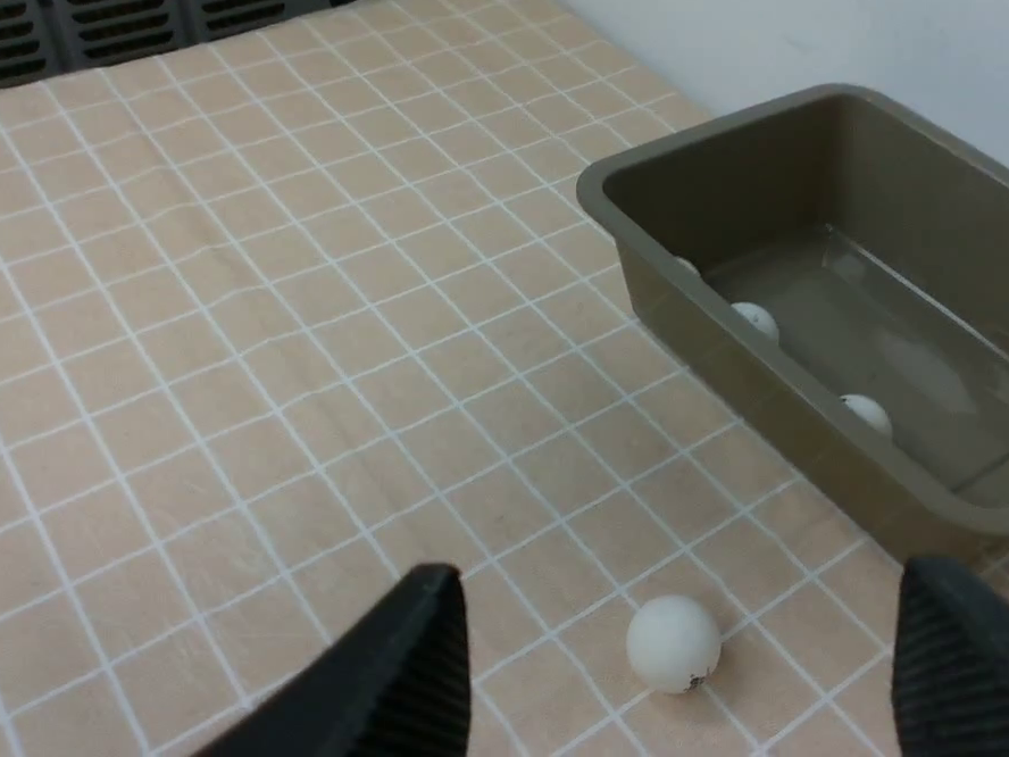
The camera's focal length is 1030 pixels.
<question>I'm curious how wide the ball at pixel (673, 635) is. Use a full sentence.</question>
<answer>For the ball at pixel (673, 635), the width is 3.9 cm.</answer>
